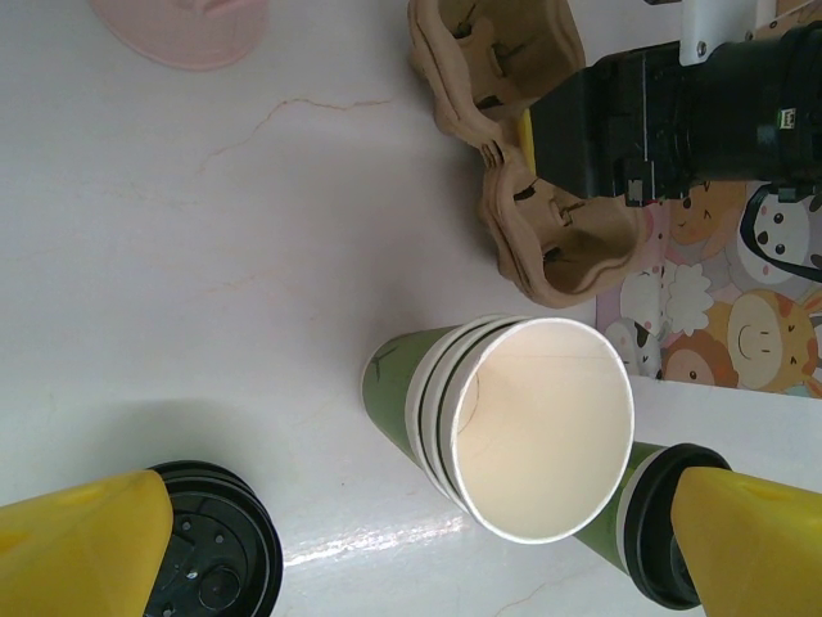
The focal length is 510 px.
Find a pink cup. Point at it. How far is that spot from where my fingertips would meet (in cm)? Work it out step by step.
Where the fingertips would meet: at (420, 495), depth ~ 9.4 cm
Pink cup: at (198, 35), depth ~ 26.7 cm
Ahead = object depth - fingertip depth = 26.7 - 9.4 = 17.3 cm
Right of the fingertips ~ -11.5 cm
Down from the fingertips ~ -18.0 cm
Total distance = sqrt(ahead**2 + right**2 + down**2) = sqrt(17.3**2 + (-11.5)**2 + (-18.0)**2) = 27.5 cm
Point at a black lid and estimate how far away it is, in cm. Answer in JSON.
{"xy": [221, 571], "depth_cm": 24.6}
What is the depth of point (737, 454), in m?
0.465
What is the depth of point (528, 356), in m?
0.250
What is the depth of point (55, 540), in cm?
6.7
